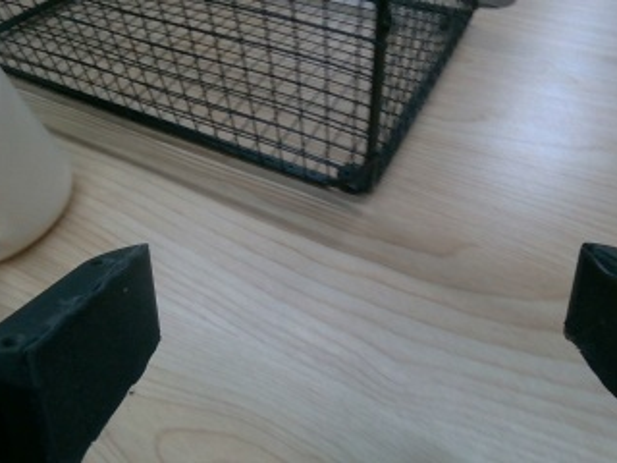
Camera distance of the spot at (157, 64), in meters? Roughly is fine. approx. 0.29 m
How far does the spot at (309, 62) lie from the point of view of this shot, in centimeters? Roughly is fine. approx. 29 cm
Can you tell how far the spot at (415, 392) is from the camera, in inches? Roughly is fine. approx. 6 in
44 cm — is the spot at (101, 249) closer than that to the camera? yes
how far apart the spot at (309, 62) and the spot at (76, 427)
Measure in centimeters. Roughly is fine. approx. 27 cm
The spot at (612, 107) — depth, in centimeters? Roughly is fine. approx. 25 cm
